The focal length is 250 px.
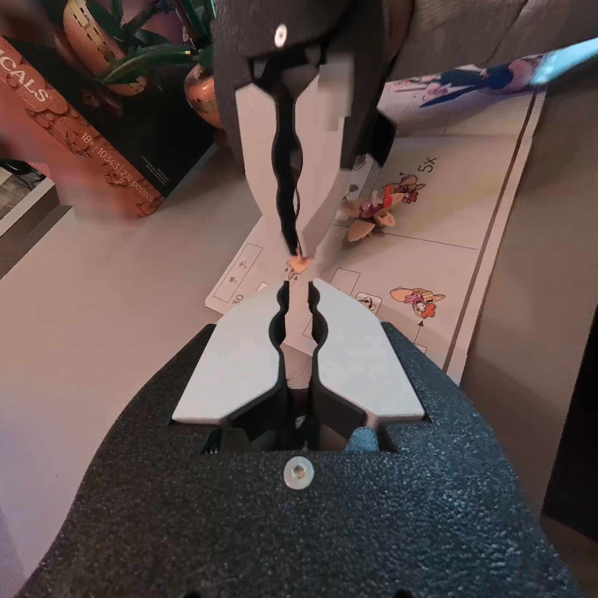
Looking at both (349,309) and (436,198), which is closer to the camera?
(349,309)

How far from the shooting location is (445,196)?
17.4 cm

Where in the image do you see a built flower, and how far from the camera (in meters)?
(368, 216), 0.176 meters

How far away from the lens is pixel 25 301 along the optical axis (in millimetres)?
298

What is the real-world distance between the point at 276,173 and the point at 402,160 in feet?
0.393

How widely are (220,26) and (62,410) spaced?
0.926ft

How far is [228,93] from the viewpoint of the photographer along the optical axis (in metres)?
0.138

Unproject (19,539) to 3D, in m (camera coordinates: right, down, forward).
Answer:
(-0.181, 0.156, 0.163)

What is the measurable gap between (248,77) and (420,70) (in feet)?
0.398

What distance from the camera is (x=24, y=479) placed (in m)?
0.183

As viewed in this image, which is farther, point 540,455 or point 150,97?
point 150,97

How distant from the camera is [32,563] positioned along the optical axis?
15.3cm

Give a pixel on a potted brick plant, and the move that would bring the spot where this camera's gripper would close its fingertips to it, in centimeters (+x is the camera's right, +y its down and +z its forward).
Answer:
[200, 93], offset (-8.8, -17.4, 8.0)

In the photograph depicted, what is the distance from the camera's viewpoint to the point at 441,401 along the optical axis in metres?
0.067

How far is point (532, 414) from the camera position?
0.365ft

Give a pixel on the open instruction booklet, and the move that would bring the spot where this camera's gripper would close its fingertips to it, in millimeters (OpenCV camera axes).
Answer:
(420,258), offset (78, -17, 16)

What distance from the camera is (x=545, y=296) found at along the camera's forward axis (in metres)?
0.130

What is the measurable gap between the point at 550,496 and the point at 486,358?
62 millimetres

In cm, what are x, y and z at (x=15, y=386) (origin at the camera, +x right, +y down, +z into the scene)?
(-26.3, 8.2, 23.3)

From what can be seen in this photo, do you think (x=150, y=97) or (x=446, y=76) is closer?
(x=446, y=76)
